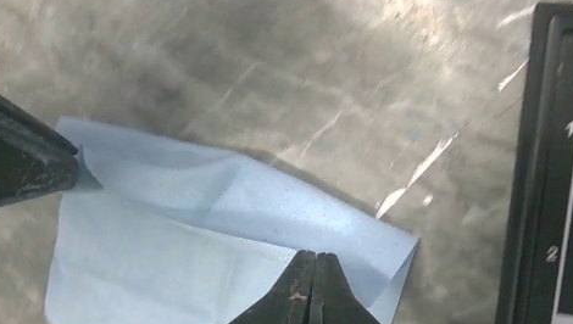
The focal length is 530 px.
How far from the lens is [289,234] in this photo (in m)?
0.176

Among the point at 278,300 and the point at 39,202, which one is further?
the point at 39,202

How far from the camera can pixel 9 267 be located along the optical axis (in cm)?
22.6

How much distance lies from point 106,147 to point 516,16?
5.92 inches

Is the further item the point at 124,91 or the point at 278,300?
the point at 124,91

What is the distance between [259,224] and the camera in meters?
0.179

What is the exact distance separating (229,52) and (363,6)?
4.9 centimetres

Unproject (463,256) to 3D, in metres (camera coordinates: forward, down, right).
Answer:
(0.170, 0.031, 0.059)

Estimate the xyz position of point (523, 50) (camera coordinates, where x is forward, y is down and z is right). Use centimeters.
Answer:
(15.9, -3.4, 7.3)

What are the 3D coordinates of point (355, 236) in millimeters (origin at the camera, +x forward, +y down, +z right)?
(178, 26, 24)

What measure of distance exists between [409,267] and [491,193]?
0.037 metres

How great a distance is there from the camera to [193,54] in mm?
193

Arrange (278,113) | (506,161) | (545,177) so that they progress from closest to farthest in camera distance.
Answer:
(545,177) → (506,161) → (278,113)

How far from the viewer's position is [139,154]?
0.658ft

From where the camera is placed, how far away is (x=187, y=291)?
0.202 m

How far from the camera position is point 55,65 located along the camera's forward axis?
21.1 cm

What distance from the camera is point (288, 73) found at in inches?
7.20

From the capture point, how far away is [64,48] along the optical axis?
209 mm

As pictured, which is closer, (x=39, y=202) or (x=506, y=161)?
(x=506, y=161)

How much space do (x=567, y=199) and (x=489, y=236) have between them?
0.032 metres

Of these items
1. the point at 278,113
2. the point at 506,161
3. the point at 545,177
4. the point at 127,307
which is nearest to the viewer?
the point at 545,177

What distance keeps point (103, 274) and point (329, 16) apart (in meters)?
0.131

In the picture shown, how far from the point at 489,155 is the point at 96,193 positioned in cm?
14.5
